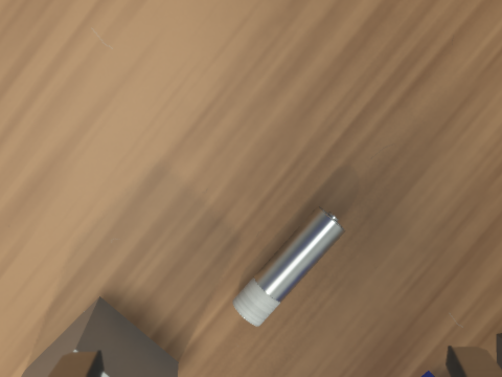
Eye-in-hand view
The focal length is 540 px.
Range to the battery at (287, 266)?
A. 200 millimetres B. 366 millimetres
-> A.
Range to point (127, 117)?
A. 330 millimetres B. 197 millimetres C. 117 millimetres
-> B.
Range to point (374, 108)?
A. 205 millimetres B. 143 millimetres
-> A.
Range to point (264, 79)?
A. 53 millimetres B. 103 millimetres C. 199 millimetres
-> C.
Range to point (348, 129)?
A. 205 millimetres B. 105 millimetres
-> A.
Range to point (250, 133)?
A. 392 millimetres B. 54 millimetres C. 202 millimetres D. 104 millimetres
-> C.
